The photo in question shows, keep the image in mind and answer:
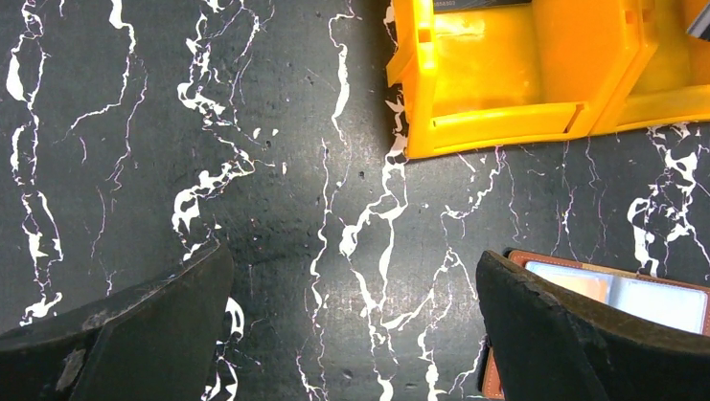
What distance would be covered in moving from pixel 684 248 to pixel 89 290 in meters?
0.420

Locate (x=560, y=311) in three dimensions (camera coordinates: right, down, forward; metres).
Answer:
(0.044, 0.024, 0.087)

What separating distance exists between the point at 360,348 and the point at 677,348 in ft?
0.779

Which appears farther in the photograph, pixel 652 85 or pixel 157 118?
pixel 652 85

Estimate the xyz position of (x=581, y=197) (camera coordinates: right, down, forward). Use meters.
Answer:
(0.164, -0.002, 0.298)

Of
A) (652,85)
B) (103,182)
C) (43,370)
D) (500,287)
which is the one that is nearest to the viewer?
(43,370)

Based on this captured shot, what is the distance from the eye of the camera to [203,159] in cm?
26.4

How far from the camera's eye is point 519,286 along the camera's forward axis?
109mm

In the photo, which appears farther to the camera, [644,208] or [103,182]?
[644,208]

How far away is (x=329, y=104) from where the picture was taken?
0.274m

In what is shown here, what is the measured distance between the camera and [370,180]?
27.8 centimetres

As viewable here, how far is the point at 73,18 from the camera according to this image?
0.834 ft

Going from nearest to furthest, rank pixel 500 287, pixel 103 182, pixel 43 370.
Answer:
1. pixel 43 370
2. pixel 500 287
3. pixel 103 182

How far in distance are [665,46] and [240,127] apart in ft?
1.021

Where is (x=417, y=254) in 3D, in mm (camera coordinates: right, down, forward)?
(43, 37, 283)

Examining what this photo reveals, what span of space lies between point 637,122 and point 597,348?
250 millimetres

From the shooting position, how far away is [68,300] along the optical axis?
255 mm

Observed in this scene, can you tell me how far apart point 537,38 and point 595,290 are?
0.182m

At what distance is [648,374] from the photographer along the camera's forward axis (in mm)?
60

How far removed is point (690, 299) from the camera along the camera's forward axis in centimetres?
28.8

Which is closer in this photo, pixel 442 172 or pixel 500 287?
pixel 500 287

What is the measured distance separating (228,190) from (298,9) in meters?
0.127

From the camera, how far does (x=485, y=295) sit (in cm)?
13.7
